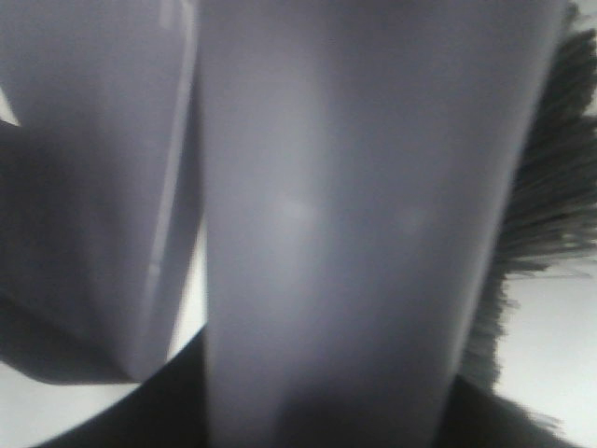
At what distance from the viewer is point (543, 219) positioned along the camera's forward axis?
10.8 centimetres

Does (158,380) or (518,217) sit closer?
(158,380)

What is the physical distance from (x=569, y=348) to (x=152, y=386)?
0.330ft

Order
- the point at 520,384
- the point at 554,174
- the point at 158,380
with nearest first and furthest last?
the point at 158,380
the point at 554,174
the point at 520,384

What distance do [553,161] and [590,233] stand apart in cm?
1.9

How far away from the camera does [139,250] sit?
137 mm

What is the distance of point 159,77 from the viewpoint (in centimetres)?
11.3

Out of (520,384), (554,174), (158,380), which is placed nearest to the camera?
(158,380)

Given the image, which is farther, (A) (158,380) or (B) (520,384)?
(B) (520,384)

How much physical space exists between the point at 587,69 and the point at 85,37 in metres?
0.112

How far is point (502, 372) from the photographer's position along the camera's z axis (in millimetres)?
126

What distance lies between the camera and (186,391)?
80mm

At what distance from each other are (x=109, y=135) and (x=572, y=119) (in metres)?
0.110

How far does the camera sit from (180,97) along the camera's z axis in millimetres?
114

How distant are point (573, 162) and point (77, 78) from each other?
11.8 cm

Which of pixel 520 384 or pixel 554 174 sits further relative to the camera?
pixel 520 384

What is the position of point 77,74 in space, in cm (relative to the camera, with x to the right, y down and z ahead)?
(-5.5, -3.4, 11.8)

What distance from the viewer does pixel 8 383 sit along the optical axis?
0.584ft

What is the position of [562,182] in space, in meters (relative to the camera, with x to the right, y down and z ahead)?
(0.058, -0.006, 0.104)

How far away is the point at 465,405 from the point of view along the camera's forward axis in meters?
0.080

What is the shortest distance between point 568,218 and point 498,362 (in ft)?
0.142

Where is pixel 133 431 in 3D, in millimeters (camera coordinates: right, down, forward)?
(-24, 33, 68)

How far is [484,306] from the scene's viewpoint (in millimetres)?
120
